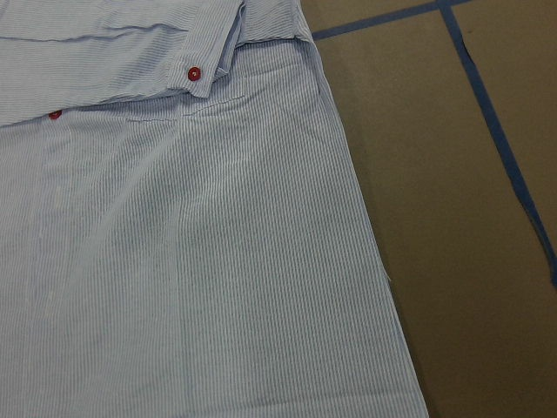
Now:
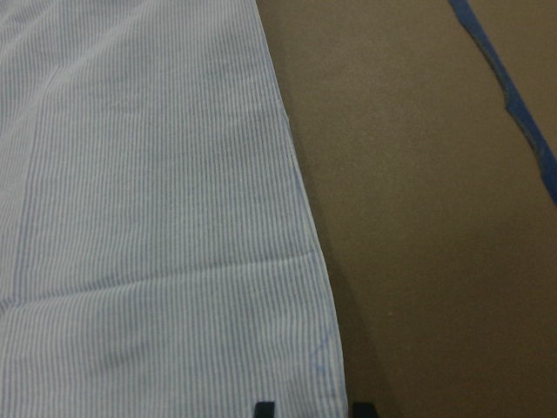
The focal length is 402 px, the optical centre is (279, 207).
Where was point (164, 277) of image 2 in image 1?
[302, 401]
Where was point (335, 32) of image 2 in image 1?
[417, 192]
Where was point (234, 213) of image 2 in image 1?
[351, 353]
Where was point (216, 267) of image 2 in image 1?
[341, 397]
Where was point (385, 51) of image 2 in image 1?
[459, 216]
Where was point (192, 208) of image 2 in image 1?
[317, 345]
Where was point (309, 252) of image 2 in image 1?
[412, 391]
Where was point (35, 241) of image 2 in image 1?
[194, 364]
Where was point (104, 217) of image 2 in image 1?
[247, 347]
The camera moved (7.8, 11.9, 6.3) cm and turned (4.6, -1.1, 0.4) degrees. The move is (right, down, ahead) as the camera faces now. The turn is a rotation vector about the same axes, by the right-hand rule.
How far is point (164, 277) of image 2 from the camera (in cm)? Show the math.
Same point in image 1: (302, 401)
Lens distortion: small
Corrected for the turn = (302, 401) rotated by (-4.6, 1.1, -0.4) degrees = (312, 443)
Shift in y = 443 - 277 = 166 px
Pixels from centre = 443 - 207 = 236 px
Depth = (focal length * move down - pixels from centre * move ahead) / shift = (402 * 11.9 - 236 * 6.3) / 166 = (4783.8 - 1486.8) / 166 = 3297 / 166 = 19.9 cm
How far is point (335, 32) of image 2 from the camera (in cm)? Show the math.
Same point in image 1: (417, 192)
Lens distortion: small
Corrected for the turn = (417, 192) rotated by (-4.6, 1.1, -0.4) degrees = (426, 223)
Shift in y = 223 - 32 = 191 px
Pixels from centre = 223 - 207 = 16 px
Depth = (focal length * move down - pixels from centre * move ahead) / shift = (402 * 11.9 - 16 * 6.3) / 191 = (4783.8 - 100.8) / 191 = 4683 / 191 = 24.5 cm
